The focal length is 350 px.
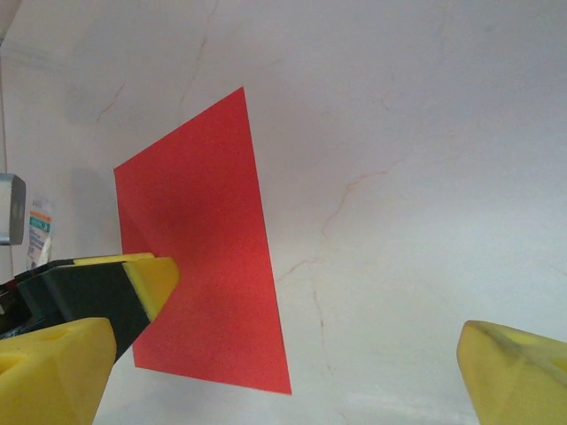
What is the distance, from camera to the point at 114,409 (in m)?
0.36

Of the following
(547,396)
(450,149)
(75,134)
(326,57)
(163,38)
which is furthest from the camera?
(75,134)

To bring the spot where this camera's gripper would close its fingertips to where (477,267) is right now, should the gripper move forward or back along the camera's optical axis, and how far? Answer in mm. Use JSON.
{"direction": "forward", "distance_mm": 47}

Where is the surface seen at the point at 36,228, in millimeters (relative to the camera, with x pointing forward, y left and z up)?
(514, 365, -24)

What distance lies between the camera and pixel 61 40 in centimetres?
45.5

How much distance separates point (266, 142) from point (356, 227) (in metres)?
0.08

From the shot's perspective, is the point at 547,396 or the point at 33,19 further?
the point at 33,19

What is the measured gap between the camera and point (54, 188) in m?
0.47

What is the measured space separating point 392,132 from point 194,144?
157mm

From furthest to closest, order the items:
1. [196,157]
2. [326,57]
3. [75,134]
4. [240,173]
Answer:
[75,134] → [196,157] → [240,173] → [326,57]

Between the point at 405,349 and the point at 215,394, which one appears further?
the point at 215,394

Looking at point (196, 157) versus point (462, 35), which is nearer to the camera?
point (462, 35)

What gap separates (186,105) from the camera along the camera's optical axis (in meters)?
0.27

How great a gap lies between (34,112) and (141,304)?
506 mm

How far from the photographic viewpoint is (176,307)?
0.924 ft

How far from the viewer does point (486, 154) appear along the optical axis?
138mm

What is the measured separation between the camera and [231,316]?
0.24 meters

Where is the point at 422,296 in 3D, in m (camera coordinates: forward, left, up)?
(0.155, -0.063, -0.037)

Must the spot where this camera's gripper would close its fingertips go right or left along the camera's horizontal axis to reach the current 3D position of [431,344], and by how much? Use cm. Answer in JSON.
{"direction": "right", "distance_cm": 6.5}

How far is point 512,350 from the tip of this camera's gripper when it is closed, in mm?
52

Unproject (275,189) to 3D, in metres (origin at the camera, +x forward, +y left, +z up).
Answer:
(0.211, 0.004, 0.014)

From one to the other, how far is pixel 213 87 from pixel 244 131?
4.9 centimetres

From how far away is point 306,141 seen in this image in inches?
7.71

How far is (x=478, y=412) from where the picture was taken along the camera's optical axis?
8.6cm

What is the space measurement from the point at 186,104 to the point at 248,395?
8.49 inches

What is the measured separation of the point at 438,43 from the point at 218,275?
190 millimetres

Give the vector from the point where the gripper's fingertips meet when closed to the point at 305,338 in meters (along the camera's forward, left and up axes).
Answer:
(0.104, -0.012, -0.038)
